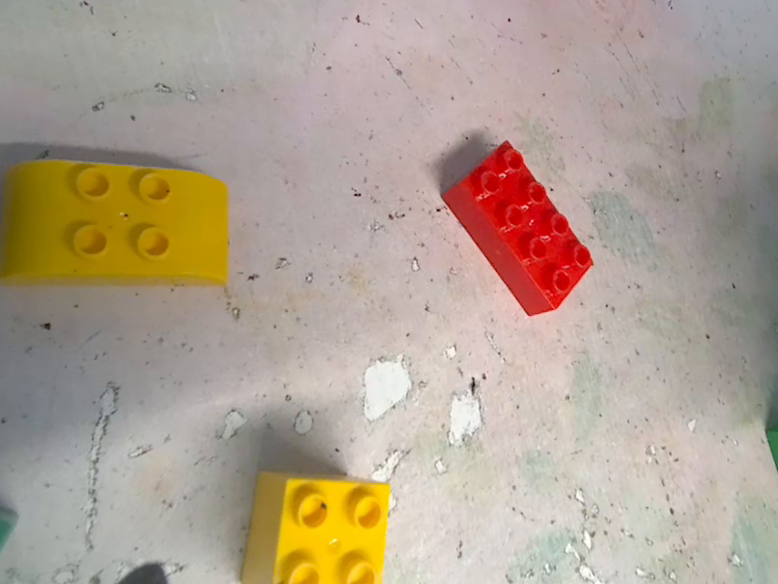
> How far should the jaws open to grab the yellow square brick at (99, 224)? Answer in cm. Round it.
3 cm, roughly.
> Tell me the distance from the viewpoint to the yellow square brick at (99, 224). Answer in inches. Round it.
7 in or so.
